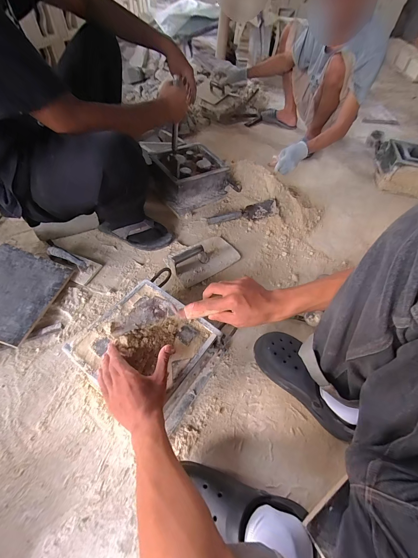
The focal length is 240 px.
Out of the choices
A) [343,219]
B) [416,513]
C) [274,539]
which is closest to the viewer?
[416,513]

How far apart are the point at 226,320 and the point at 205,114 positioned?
1.376m

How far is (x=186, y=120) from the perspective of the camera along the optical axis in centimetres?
131.5

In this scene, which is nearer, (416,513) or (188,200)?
(416,513)

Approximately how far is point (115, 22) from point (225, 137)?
0.782 metres

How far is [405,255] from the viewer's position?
220 mm

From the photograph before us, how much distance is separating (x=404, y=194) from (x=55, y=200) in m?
1.443

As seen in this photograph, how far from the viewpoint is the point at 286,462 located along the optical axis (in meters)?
0.484

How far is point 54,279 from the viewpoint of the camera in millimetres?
691

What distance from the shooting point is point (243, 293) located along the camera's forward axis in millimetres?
405

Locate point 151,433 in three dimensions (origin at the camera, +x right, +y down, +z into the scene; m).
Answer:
(-0.079, 0.211, 0.328)

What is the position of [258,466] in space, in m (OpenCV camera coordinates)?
(0.100, 0.375, 0.481)

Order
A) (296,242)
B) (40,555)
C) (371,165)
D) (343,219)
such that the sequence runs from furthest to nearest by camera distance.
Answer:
1. (371,165)
2. (343,219)
3. (296,242)
4. (40,555)

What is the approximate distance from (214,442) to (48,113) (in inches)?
29.05

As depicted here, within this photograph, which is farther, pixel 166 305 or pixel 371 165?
pixel 371 165

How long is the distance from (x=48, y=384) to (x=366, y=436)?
0.640 m

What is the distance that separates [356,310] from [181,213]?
724 millimetres

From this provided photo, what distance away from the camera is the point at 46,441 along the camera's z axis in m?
0.498

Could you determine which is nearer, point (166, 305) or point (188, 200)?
point (166, 305)

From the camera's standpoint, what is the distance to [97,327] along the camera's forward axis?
0.508 m

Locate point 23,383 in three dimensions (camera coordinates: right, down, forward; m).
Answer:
(-0.434, 0.245, 0.560)

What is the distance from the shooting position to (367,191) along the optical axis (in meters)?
1.149

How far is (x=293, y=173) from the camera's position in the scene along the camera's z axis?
115.0 cm
